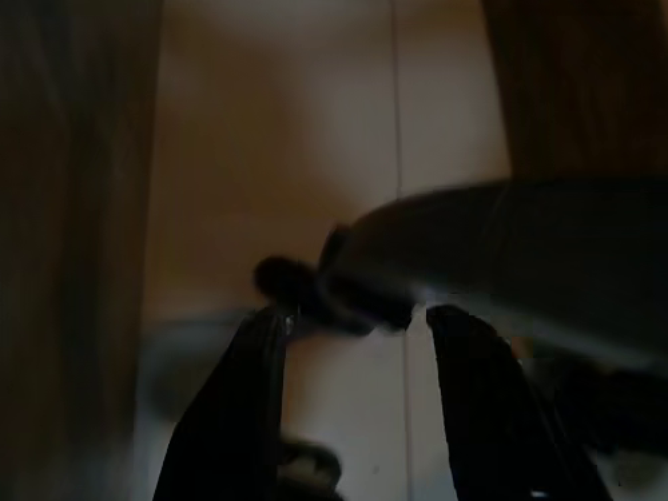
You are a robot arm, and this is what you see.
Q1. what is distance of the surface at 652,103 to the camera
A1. 101.1 cm from the camera.

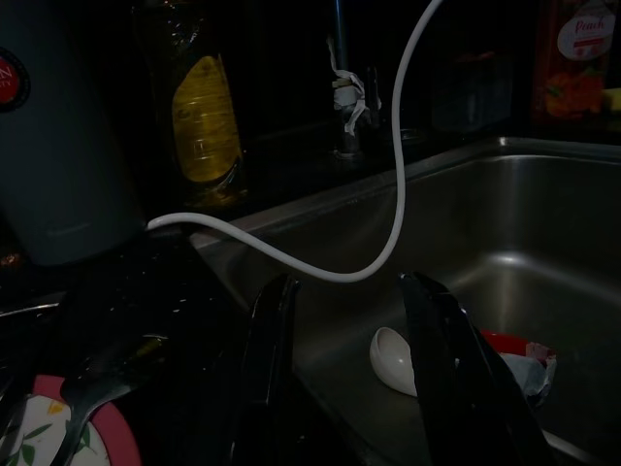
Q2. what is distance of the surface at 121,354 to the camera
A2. 21.2 cm from the camera.

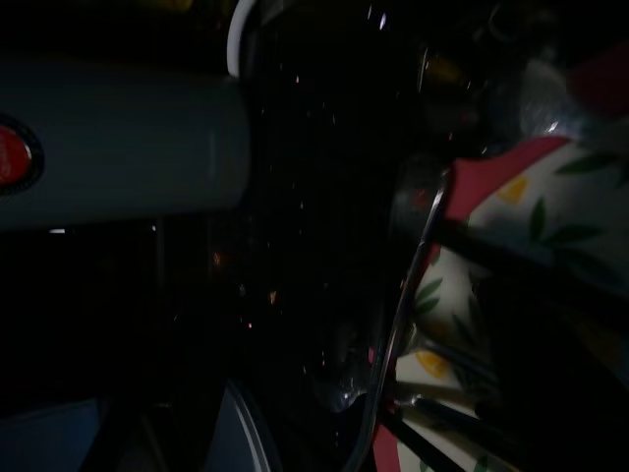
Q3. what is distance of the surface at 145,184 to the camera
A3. 27.3 cm from the camera.

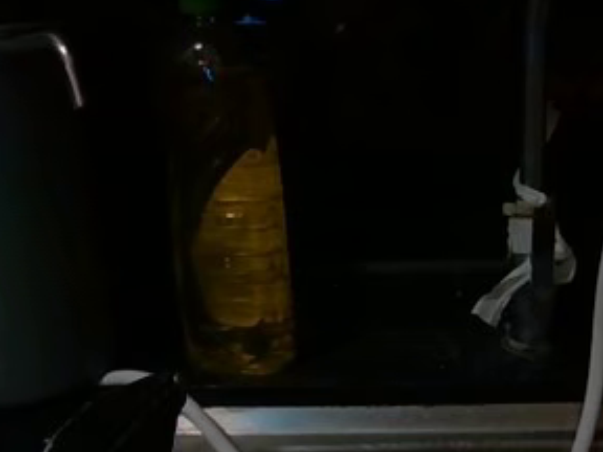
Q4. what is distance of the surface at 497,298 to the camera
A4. 51.5 cm from the camera.

